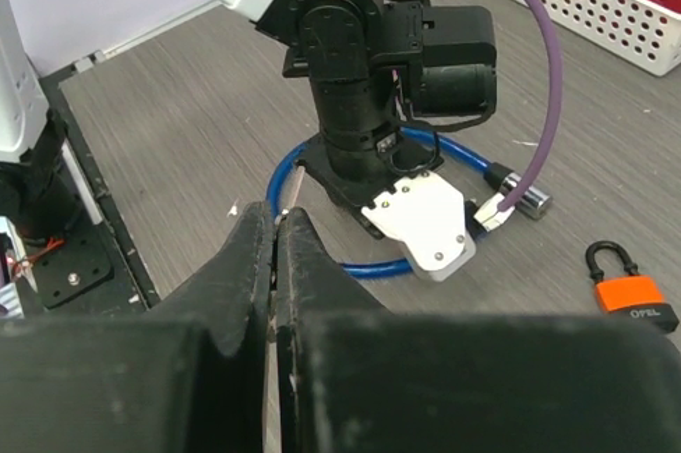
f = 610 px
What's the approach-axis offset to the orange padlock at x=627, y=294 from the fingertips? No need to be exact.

around 5 inches

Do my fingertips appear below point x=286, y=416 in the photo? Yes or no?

no

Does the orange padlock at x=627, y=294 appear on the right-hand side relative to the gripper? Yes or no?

yes

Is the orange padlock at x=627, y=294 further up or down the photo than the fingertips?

down

